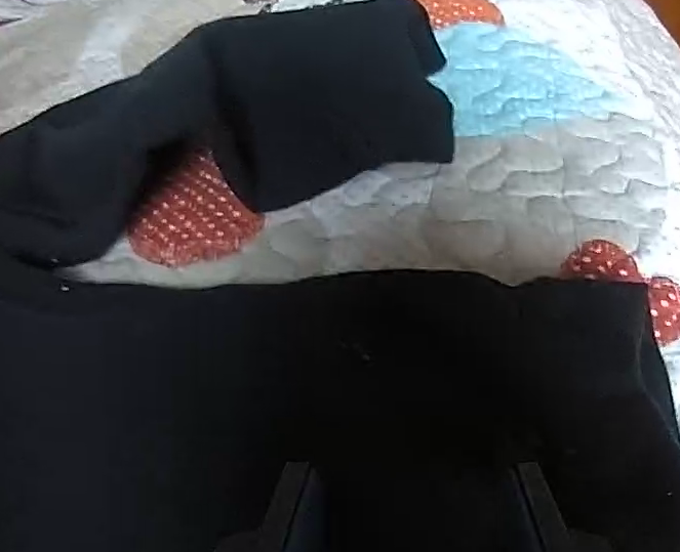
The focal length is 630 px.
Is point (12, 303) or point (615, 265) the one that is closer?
point (615, 265)

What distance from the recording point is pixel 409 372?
0.15 meters

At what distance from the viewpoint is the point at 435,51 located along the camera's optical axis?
10.42 inches

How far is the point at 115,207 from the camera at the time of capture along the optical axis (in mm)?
245

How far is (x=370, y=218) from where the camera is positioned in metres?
0.22

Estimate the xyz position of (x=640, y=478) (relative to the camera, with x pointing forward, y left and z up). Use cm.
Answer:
(11.8, -6.3, -4.3)

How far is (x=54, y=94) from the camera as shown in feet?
1.39

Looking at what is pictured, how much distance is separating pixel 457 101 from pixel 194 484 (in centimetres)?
18.2

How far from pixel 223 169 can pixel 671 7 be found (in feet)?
5.13

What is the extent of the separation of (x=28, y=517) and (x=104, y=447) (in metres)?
0.03

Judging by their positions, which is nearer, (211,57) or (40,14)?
(211,57)

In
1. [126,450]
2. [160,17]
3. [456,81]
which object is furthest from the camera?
[160,17]

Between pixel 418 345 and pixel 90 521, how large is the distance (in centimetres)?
10.0

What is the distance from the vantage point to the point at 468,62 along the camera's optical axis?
0.880ft

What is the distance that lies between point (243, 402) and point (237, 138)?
0.12m

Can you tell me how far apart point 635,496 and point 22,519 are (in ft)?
0.53

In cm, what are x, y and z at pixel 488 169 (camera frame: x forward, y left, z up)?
(22.2, -5.3, 3.9)

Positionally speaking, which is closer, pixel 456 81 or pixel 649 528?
pixel 649 528

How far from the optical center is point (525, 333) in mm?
149

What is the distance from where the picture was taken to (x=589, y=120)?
23.5 cm

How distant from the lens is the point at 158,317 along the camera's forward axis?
0.20 metres

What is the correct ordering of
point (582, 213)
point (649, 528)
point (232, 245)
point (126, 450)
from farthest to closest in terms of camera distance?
1. point (232, 245)
2. point (582, 213)
3. point (126, 450)
4. point (649, 528)

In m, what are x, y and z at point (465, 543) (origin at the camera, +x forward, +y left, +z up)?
(0.116, -0.024, -0.053)
